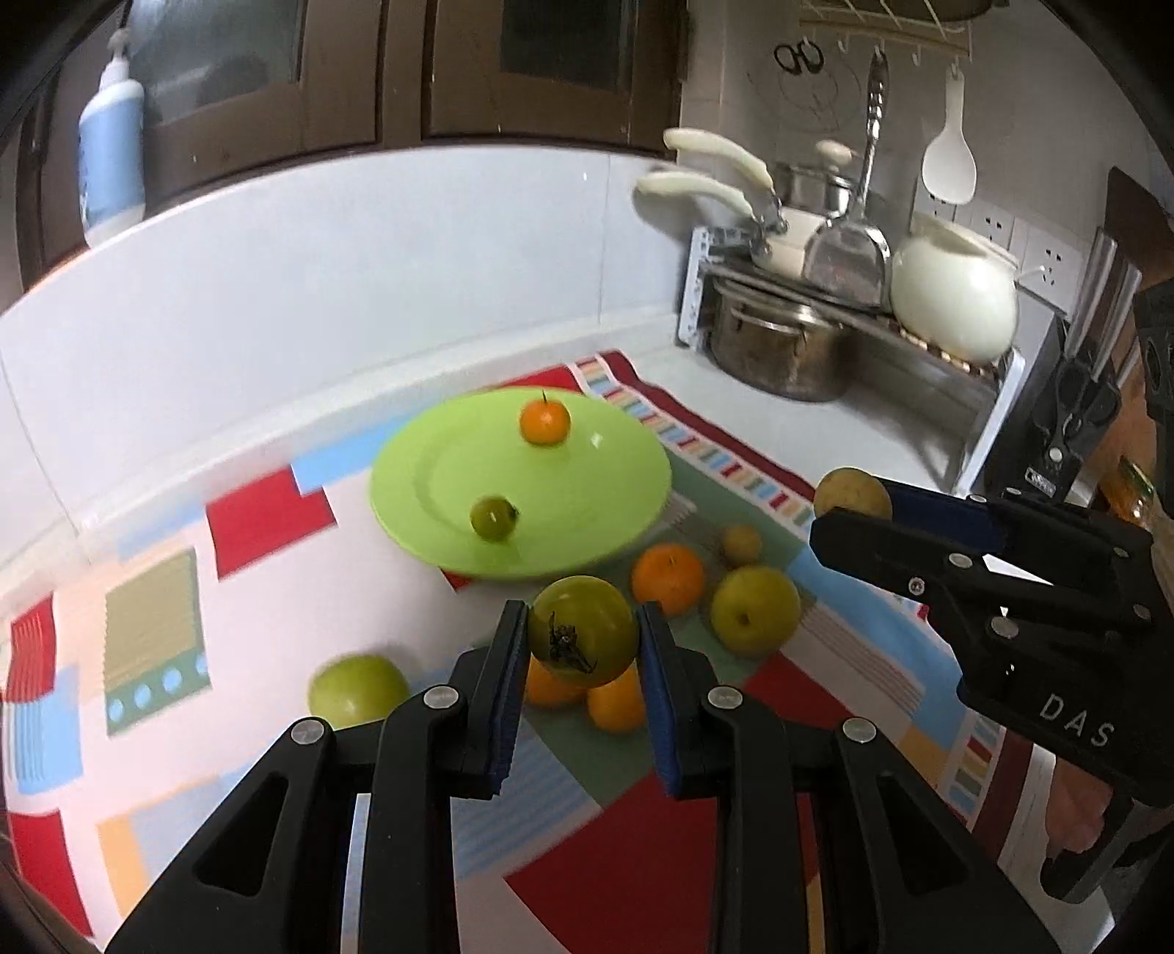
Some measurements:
Q1. Compute the depth of the patterned cloth in camera coordinates.
A1. around 24.8 cm

Q2. the green tomato, width
A2. around 2.8 cm

Q3. Give the depth of the green plate relative to the camera.
A3. around 31.4 cm

Q4. Width across the small green fruit, please.
A4. around 2.9 cm

Q5. Which is the closer of the two, the small green fruit or the green tomato?
A5. the green tomato

